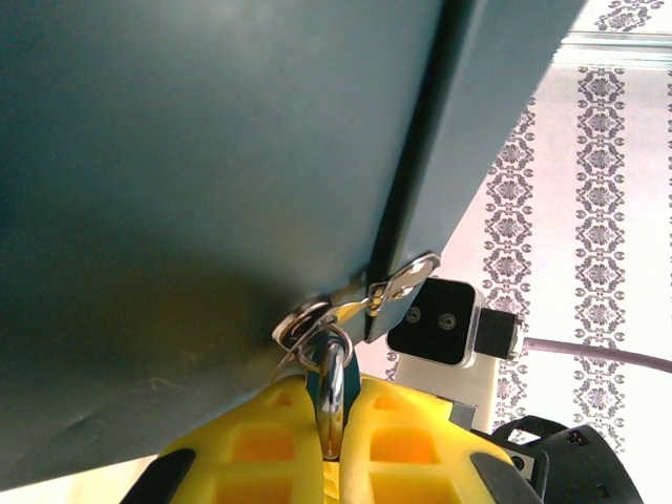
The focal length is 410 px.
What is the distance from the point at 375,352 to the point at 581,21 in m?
0.583

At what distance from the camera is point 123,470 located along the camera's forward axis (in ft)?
0.738

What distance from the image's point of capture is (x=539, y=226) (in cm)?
62.6

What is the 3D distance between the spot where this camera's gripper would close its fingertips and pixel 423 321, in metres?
0.122

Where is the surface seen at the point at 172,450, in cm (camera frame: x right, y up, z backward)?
(-2.4, -3.0, -6.3)

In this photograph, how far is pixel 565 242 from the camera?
619 mm

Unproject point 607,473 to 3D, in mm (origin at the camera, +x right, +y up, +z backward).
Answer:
(140, -110, -206)

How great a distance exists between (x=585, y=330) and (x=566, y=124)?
319 mm

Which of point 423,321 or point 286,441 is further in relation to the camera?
point 423,321

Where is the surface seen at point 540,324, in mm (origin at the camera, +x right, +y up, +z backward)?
(311, -102, -605)

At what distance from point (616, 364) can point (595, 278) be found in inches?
4.96

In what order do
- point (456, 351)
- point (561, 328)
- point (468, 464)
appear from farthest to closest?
point (561, 328)
point (456, 351)
point (468, 464)

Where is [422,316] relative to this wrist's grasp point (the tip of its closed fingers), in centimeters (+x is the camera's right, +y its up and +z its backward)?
(4.6, 0.4, -11.4)

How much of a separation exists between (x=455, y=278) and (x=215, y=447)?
0.597 m

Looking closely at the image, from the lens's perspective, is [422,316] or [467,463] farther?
[422,316]

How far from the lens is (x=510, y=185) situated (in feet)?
2.093

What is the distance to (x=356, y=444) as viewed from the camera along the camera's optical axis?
2.59 inches

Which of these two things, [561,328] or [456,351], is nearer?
[456,351]

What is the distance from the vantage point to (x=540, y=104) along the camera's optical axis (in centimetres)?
65.3

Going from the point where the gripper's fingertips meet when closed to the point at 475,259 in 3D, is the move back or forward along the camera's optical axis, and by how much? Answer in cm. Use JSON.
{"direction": "forward", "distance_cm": 53.2}

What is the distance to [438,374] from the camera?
0.205m

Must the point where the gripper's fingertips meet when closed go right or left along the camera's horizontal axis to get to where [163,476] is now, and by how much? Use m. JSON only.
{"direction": "left", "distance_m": 0.024}

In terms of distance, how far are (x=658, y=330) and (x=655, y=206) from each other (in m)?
0.185

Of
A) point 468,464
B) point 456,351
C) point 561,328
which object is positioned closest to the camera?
point 468,464

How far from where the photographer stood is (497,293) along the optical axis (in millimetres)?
617

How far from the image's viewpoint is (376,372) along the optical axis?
0.610 m

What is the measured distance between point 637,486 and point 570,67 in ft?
2.064
